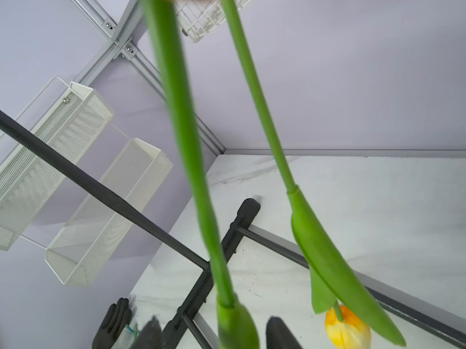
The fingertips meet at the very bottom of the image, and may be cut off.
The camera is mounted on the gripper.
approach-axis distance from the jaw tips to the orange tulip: 6cm
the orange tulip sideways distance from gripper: Right 10cm
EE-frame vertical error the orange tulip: Down 8cm
